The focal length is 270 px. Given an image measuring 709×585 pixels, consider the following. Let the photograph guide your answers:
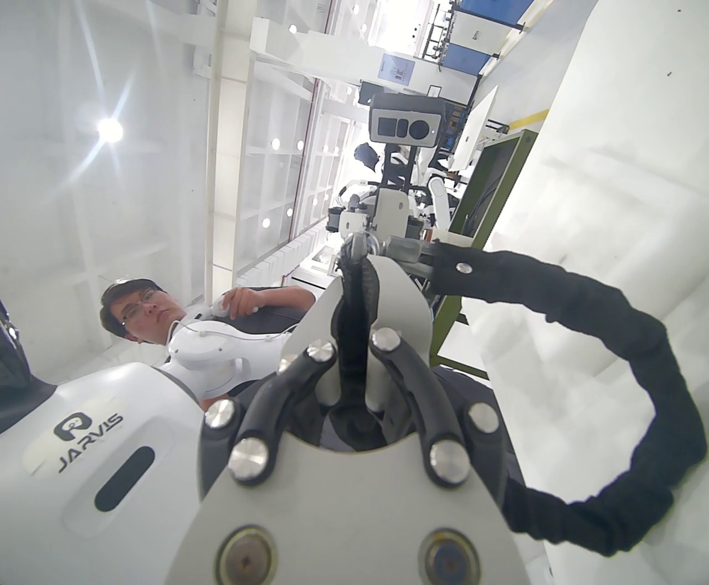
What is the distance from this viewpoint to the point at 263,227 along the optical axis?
5591 millimetres

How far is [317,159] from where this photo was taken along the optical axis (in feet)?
19.727

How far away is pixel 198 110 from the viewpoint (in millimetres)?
3658

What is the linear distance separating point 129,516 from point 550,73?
374.5cm

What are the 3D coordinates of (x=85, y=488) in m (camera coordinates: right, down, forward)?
(-0.252, 0.193, 0.221)

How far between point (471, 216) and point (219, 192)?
429.1cm

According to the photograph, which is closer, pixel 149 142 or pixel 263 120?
pixel 149 142

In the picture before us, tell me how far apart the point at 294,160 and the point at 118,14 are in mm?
3564

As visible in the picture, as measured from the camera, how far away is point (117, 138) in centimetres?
288.6

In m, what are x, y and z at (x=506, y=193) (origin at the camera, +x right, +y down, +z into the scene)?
(0.368, -0.215, 0.625)

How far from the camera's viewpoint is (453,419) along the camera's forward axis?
6.6 cm

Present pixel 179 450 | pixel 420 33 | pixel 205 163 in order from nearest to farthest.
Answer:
pixel 179 450, pixel 205 163, pixel 420 33

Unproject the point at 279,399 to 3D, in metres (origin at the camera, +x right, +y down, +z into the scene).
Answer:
(-0.020, 0.032, 0.071)

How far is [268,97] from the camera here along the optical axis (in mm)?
4394

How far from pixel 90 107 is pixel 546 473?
4.258 meters

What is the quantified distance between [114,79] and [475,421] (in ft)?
14.118

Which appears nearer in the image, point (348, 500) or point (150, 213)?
point (348, 500)

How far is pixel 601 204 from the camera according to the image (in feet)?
0.864

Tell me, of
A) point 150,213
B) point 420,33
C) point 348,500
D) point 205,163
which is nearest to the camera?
point 348,500

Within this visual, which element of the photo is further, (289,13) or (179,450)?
(289,13)

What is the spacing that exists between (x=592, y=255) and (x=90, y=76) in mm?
4190

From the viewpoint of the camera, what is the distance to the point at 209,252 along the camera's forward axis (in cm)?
457.2

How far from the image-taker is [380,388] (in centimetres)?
9.0
